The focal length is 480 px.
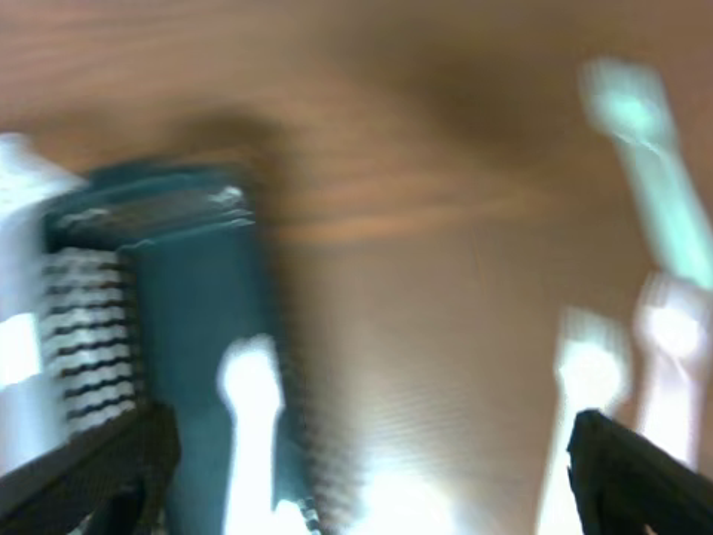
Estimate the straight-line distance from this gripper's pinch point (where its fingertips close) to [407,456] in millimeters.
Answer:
254

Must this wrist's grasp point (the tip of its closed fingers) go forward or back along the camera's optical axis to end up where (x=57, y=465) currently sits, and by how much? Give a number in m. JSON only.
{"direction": "back", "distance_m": 0.030}

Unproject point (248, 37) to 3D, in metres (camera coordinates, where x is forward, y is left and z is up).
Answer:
(0.363, 0.081, 0.173)

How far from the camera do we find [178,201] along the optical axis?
29.7cm

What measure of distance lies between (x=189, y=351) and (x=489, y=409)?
0.21 metres

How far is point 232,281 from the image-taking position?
34.8 centimetres

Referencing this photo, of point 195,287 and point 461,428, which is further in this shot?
point 195,287

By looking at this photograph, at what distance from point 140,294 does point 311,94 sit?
19.2 centimetres

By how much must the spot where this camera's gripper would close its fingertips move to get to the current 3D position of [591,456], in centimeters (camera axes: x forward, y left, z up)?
(-1.0, -4.0, 0.1)

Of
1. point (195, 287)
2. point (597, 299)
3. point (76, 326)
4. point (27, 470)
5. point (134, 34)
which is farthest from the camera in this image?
point (134, 34)

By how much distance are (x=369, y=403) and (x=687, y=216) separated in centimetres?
25.2

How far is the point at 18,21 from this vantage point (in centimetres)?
38.5

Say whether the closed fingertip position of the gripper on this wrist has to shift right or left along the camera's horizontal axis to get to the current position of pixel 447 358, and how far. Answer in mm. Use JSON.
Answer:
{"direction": "right", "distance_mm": 60}

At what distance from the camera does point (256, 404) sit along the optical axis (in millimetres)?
340

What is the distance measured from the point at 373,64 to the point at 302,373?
9.00 inches

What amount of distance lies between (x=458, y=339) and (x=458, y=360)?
0.046 ft

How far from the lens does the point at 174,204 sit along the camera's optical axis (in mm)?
301

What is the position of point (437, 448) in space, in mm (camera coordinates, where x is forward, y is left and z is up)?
(327, -55, -123)

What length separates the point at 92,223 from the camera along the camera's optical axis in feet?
0.98

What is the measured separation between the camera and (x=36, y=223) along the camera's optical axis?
0.900ft

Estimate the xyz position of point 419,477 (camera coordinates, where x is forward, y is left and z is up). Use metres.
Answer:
(0.327, -0.043, -0.143)

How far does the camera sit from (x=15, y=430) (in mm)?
361

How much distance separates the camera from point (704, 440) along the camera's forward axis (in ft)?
1.01

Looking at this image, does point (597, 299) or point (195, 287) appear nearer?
point (597, 299)

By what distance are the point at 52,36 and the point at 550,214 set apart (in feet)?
1.32

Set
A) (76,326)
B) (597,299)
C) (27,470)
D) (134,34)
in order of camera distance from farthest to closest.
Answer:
(134,34) > (597,299) > (76,326) > (27,470)
